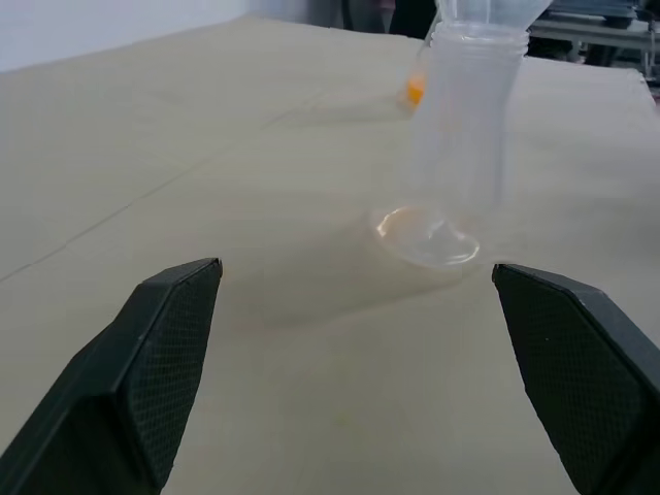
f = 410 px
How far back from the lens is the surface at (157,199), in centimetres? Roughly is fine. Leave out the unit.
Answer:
31
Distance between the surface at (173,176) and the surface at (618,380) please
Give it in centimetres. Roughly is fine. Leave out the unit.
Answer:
34
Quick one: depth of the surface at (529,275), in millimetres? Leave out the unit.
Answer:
87
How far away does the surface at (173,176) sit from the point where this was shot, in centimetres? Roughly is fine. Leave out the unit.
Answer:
34
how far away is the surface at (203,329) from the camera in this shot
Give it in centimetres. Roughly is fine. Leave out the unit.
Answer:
9
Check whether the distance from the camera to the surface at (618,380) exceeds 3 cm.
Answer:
yep
